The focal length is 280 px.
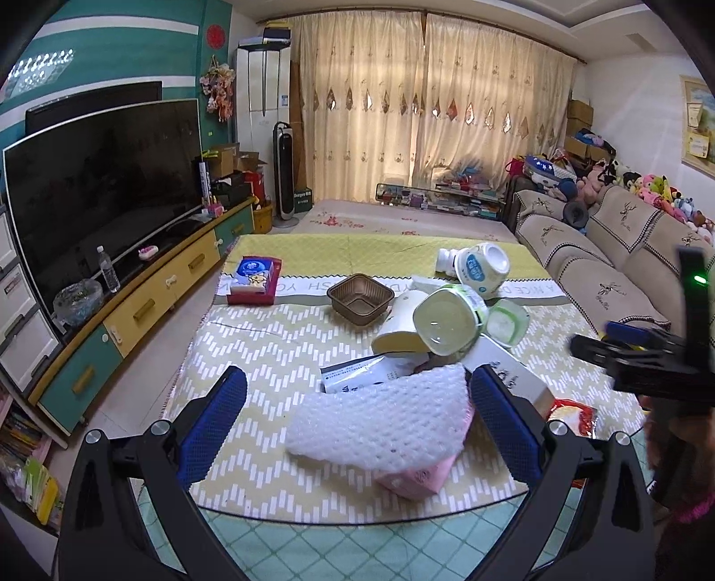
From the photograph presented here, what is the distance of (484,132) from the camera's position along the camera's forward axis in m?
2.235

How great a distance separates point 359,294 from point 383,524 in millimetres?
296

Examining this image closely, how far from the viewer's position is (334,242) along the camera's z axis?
49.1 centimetres

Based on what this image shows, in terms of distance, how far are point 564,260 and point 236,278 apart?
1.686 m

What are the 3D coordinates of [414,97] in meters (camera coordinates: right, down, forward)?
(0.595, -1.980, 2.204)

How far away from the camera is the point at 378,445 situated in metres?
0.167

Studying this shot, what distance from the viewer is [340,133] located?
97.84 inches

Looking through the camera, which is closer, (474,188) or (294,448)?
(294,448)

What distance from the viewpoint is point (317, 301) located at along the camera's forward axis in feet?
1.260

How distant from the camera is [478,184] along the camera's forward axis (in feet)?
8.170

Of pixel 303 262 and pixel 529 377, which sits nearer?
pixel 529 377

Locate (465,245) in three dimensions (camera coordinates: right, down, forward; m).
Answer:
(0.219, -0.098, 0.508)

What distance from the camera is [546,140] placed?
6.700ft

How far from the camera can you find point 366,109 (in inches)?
91.74

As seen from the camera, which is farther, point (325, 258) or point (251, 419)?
point (325, 258)

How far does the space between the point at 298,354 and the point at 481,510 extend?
251 millimetres

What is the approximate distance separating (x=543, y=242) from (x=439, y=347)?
1.814 meters
